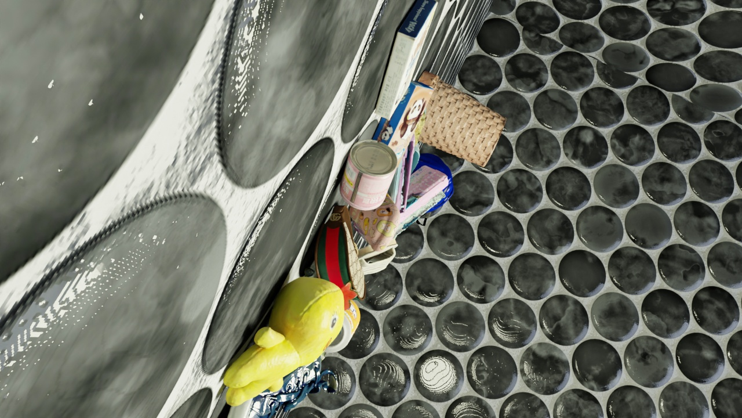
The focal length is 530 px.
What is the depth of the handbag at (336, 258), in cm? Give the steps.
Edges: (335, 205), (359, 298)
Actual size ≈ 15.1 cm
Size in pixels = √((359 − 335)² + (298 − 205)²) = 96 px
Distance = focal length × actual size / size in pixels = 530 × 15.1 / 96 = 83.4 cm
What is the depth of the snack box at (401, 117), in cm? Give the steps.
Edges: (428, 86), (386, 145)
Actual size ≈ 12.1 cm
Size in pixels = √((428 − 386)² + (145 − 86)²) = 72 px
Distance = focal length × actual size / size in pixels = 530 × 12.1 / 72 = 89.1 cm
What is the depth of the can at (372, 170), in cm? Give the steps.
Edges: (376, 141), (357, 209)
Actual size ≈ 9.8 cm
Size in pixels = √((376 − 357)² + (209 − 141)²) = 71 px
Distance = focal length × actual size / size in pixels = 530 × 9.8 / 71 = 73.2 cm
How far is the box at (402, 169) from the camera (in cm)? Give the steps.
Edges: (413, 134), (401, 212)
Actual size ≈ 15.3 cm
Size in pixels = √((413 − 401)² + (212 − 134)²) = 79 px
Distance = focal length × actual size / size in pixels = 530 × 15.3 / 79 = 102.6 cm
